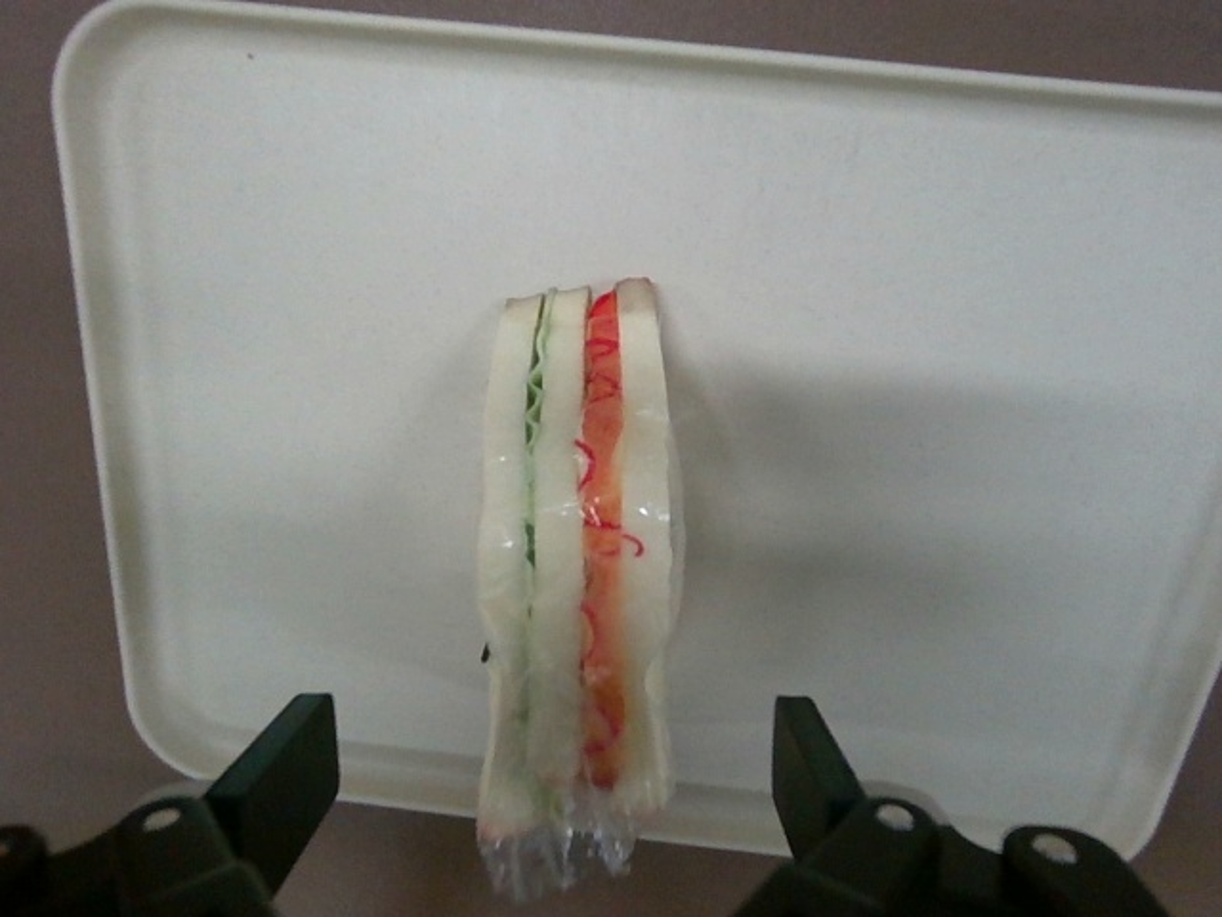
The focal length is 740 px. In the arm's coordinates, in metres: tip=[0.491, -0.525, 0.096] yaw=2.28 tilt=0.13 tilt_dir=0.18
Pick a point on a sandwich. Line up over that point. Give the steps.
Sandwich: pixel (583, 591)
Spot straight below the gripper: (564, 689)
Gap right in the image ~ 0.003 m
Gap up in the image ~ 0.021 m
Image right, in the arm's axes = (cos(yaw), sin(yaw)) = (cos(2.28), sin(2.28)) = (-0.651, 0.759)
Image up, in the arm's axes = (-sin(yaw), cos(yaw)) = (-0.759, -0.651)
Move = gap right * image right + gap up * image up = 0.003 * (-0.651, 0.759) + 0.021 * (-0.759, -0.651) = (-0.018, -0.011) m
New position = tip + move = (0.491, -0.525) + (-0.018, -0.011) = (0.473, -0.536) m
Distance to move = sqrt((-0.018)**2 + (-0.011)**2) = 0.021 m
Lined up before moving (within 0.02 m)? 0.021 >= 0.02, so no
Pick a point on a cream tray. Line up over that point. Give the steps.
Cream tray: pixel (915, 383)
Spot straight below the gripper: (564, 689)
Gap right in the image ~ 0.101 m
Gap up in the image ~ 0.057 m
Image right, in the arm's axes = (cos(yaw), sin(yaw)) = (cos(2.28), sin(2.28)) = (-0.651, 0.759)
Image up, in the arm's axes = (-sin(yaw), cos(yaw)) = (-0.759, -0.651)
Move = gap right * image right + gap up * image up = 0.101 * (-0.651, 0.759) + 0.057 * (-0.759, -0.651) = (-0.109, 0.040) m
New position = tip + move = (0.491, -0.525) + (-0.109, 0.040) = (0.382, -0.485) m
Distance to move = sqrt((-0.109)**2 + 0.040**2) = 0.116 m
Lined up before moving (within 0.02 m)? 0.116 >= 0.02, so no
